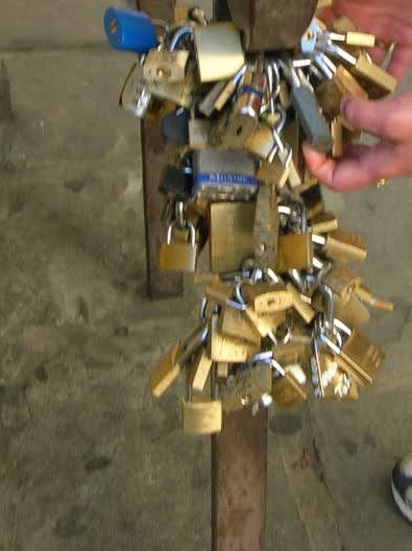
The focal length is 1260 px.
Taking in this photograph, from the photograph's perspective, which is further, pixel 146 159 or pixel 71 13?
pixel 71 13

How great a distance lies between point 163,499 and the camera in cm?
192

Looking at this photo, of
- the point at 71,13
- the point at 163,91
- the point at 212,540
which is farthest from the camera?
the point at 71,13

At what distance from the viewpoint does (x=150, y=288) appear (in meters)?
2.25

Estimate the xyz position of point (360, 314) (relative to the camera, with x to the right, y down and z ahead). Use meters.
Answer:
(0.16, 0.04, 1.29)

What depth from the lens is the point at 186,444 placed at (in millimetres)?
1999

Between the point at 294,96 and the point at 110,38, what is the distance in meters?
0.20

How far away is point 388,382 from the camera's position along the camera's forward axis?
214cm

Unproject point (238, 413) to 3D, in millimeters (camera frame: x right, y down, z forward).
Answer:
(35, 147, 1369)

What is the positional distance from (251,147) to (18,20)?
2.10 m

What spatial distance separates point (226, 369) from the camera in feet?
4.26

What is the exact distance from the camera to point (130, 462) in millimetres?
1972

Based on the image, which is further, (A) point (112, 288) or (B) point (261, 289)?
(A) point (112, 288)

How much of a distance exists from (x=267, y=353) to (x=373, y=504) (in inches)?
28.9

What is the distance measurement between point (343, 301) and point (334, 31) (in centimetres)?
28

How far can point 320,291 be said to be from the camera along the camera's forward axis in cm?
128

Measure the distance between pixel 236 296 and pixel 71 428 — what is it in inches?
33.2

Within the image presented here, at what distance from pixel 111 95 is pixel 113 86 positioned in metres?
0.04

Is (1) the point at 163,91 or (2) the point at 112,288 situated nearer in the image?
(1) the point at 163,91

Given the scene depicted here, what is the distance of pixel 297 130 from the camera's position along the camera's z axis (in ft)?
3.69

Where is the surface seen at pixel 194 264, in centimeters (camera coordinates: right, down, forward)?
(-1, -1, 130)

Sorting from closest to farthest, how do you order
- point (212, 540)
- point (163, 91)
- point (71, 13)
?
point (163, 91), point (212, 540), point (71, 13)

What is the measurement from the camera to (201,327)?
4.22 ft
